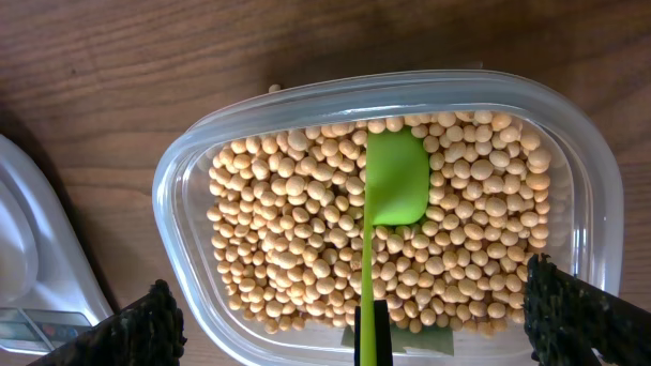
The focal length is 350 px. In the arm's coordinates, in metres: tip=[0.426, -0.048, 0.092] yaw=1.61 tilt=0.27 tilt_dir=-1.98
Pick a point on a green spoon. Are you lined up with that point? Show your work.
Green spoon: at (396, 201)
Where the gripper would land: (370, 228)
Error right in the image ≈ 0.010 m
Error up in the image ≈ 0.014 m
Image right, in the arm's axes = (cos(yaw), sin(yaw)) = (cos(1.61), sin(1.61)) = (-0.039, 0.999)
Image up, in the arm's axes = (-sin(yaw), cos(yaw)) = (-0.999, -0.039)
Move = error right × image right + error up × image up = 0.010 × (-0.039, 0.999) + 0.014 × (-0.999, -0.039) = (-0.014, 0.009) m
New position = tip + move = (0.426, -0.048) + (-0.014, 0.009) = (0.412, -0.039) m
Length of the move = √((-0.014)² + 0.009²) = 0.017 m
Lined up (within 0.02 m)? 0.017 < 0.02, so yes
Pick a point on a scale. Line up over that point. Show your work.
Scale: at (54, 303)
Where the gripper would land: (370, 228)
Error right in the image ≈ -0.254 m
Error up in the image ≈ -0.113 m
Image right, in the arm's axes = (cos(yaw), sin(yaw)) = (cos(1.61), sin(1.61)) = (-0.039, 0.999)
Image up, in the arm's axes = (-sin(yaw), cos(yaw)) = (-0.999, -0.039)
Move = error right × image right + error up × image up = -0.254 × (-0.039, 0.999) + (-0.113) × (-0.999, -0.039) = (0.123, -0.249) m
New position = tip + move = (0.426, -0.048) + (0.123, -0.249) = (0.549, -0.297) m
Length of the move = √(0.123² + (-0.249)²) = 0.278 m
Lined up before moving (within 0.02 m)? 0.278 ≥ 0.02, so no
